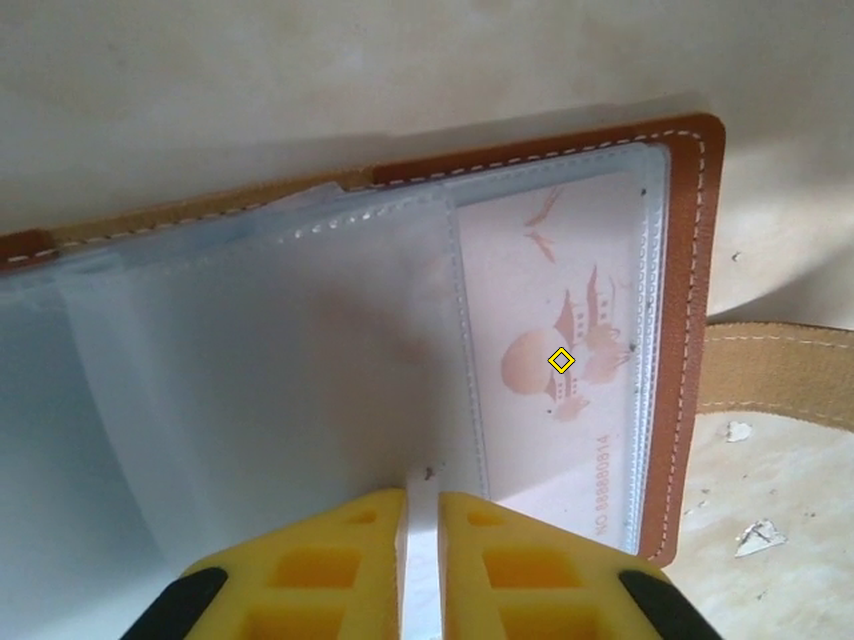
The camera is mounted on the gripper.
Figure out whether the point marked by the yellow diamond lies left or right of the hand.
Right
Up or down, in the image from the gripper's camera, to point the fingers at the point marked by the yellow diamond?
Up
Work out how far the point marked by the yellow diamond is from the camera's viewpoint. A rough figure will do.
Roughly 9 centimetres
